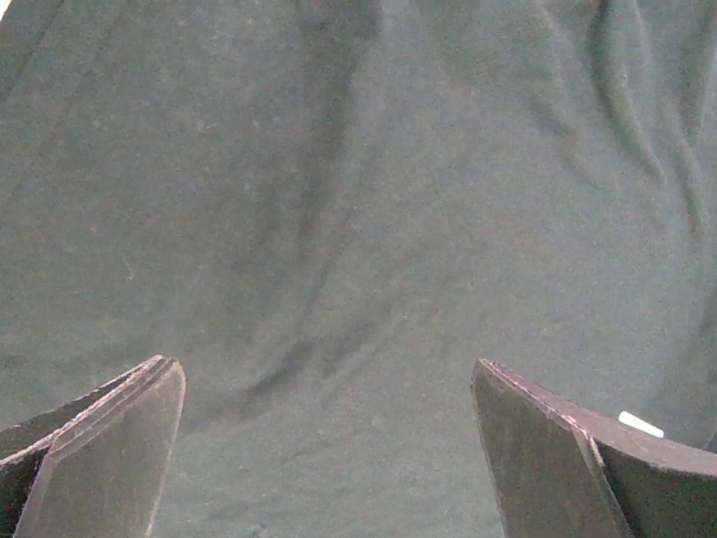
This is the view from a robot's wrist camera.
(1) what's the forward distance to the dark cloth at (327, 201) from the fingertips along the gripper's axis
Give it in m.
Solution: ~0.122 m
